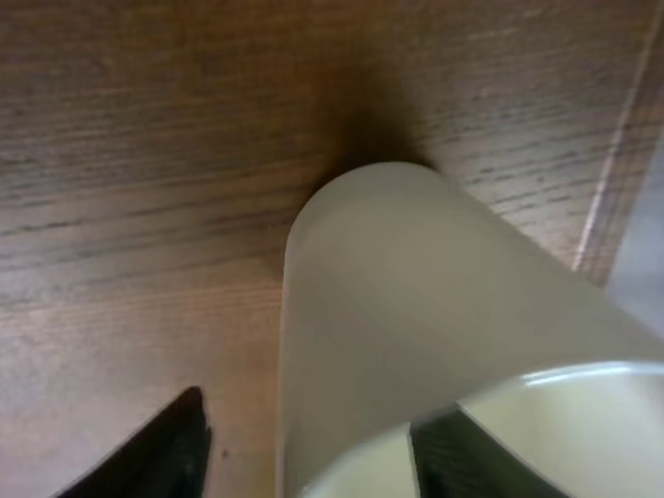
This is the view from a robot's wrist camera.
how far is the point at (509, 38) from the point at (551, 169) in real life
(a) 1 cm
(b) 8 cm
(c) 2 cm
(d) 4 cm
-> d
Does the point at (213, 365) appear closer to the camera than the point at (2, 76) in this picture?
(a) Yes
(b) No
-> b
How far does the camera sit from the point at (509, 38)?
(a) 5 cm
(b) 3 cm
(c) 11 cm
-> c
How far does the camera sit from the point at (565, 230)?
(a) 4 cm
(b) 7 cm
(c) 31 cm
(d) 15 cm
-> d
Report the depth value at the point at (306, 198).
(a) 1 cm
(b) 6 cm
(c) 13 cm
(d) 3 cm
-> c
